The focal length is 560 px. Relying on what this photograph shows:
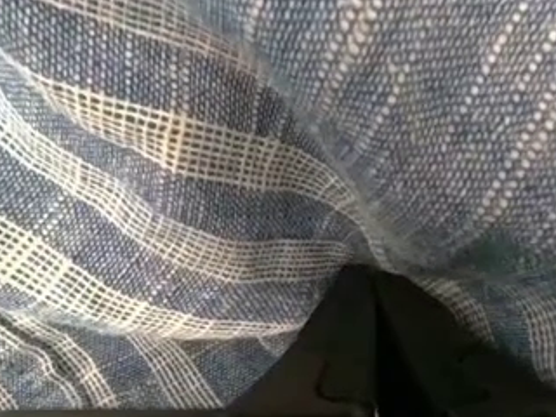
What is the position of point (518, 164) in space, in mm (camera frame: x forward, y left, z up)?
(68, -30, 5)

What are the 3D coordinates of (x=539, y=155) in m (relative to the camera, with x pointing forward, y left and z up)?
(0.067, -0.032, 0.006)

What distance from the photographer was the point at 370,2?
2.48 inches

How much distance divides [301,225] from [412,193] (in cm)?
3.5

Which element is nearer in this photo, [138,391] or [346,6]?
[346,6]

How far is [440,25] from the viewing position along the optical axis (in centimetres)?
6.3

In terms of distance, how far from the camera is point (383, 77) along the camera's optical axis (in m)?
0.068

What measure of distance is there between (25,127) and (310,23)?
62mm

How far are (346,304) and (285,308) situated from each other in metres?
0.033

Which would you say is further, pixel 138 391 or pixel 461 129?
pixel 138 391

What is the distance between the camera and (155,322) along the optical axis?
0.378ft

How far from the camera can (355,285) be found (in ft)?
0.310

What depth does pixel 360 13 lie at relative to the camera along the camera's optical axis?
0.064 meters

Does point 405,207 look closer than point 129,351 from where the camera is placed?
Yes

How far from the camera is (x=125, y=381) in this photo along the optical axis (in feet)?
0.416

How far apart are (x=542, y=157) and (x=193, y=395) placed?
91 mm

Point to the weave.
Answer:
(346, 162)

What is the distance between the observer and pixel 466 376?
64 millimetres
